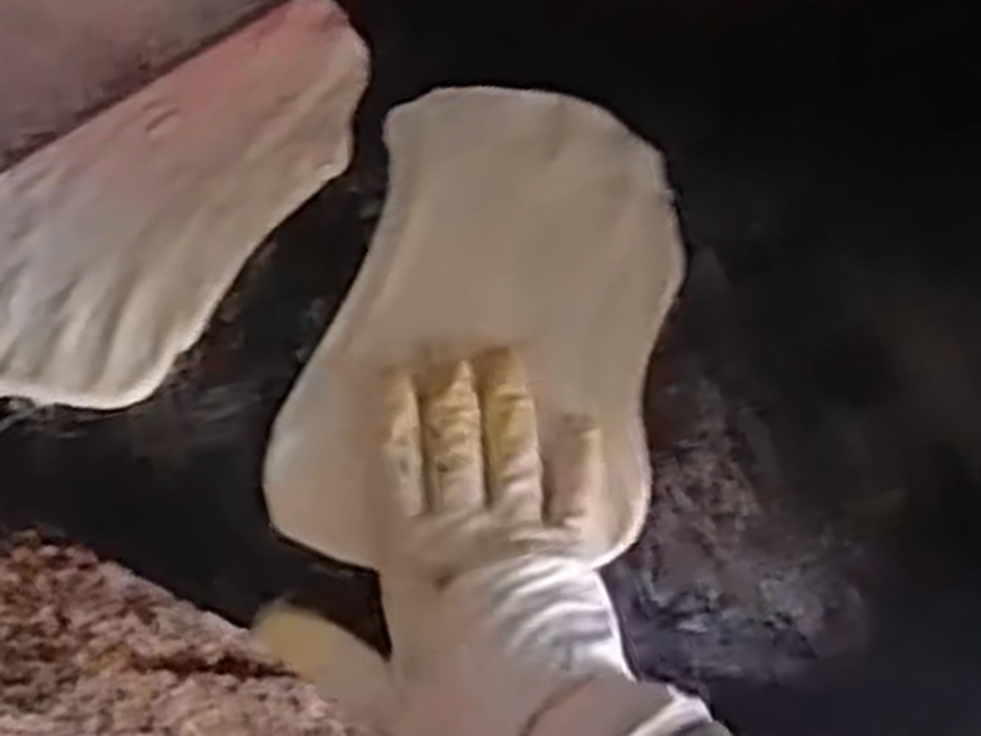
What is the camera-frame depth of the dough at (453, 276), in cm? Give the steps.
Opposite edges: (592, 105), (592, 558)
Physical size across the line of sight ≈ 18.7 cm
Size in pixels = 558 − 105 = 453 px
Focal length ≈ 1320 px
Distance = focal length × physical size / size in pixels = 1320 × 18.7 / 453 = 54.5 cm
